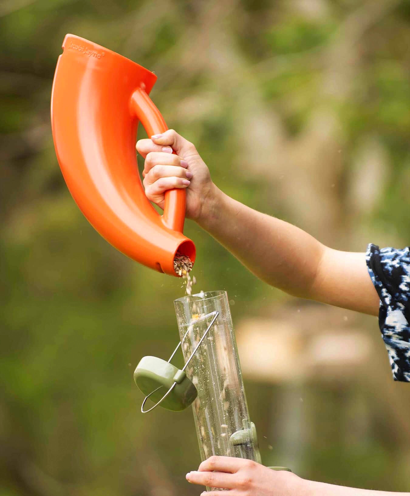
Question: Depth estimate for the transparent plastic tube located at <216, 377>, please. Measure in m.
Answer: Depth: 1.012 meters.

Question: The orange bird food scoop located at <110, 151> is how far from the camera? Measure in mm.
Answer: 1029 millimeters.

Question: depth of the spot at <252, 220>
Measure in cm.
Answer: Its depth is about 112.6 centimeters.

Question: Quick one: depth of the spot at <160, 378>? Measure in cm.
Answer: Close to 95.9 centimeters.

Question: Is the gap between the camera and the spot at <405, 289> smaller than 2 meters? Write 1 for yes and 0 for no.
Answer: 1

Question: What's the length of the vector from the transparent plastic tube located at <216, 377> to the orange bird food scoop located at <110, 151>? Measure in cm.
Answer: About 30.1 centimeters, straight-line.

